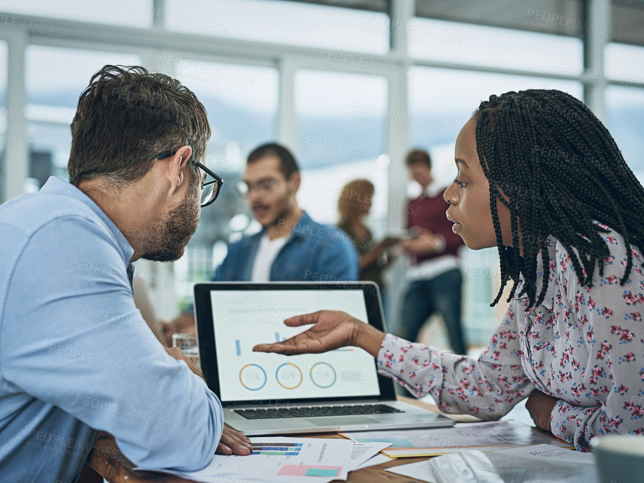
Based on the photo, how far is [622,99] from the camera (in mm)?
5078

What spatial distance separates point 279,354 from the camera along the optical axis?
48.7 inches

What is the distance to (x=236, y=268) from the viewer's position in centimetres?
275

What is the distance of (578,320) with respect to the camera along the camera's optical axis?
0.97m

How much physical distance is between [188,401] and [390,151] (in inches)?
149

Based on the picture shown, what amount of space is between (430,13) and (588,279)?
402cm

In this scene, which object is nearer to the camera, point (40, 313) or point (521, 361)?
point (40, 313)

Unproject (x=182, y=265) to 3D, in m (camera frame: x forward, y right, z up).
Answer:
(3.92, -0.89, -0.15)

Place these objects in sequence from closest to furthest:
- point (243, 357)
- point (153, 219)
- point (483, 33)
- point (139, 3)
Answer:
point (153, 219) → point (243, 357) → point (139, 3) → point (483, 33)

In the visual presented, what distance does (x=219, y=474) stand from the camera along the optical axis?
825mm

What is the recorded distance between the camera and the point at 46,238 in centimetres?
84

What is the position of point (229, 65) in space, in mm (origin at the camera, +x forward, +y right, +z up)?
(4117, -618, 1180)

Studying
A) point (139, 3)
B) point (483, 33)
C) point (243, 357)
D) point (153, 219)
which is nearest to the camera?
point (153, 219)

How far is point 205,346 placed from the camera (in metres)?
1.29

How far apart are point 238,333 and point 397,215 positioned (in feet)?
10.8

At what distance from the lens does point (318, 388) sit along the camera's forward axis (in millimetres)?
1309

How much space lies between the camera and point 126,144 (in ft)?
3.32

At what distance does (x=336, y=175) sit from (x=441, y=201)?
29.6 inches

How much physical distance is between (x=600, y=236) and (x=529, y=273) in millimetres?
155

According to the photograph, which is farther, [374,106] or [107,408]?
[374,106]

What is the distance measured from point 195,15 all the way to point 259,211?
1829 mm

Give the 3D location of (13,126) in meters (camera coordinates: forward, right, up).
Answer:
(3.61, -1.81, 0.68)

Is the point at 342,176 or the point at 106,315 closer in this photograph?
the point at 106,315
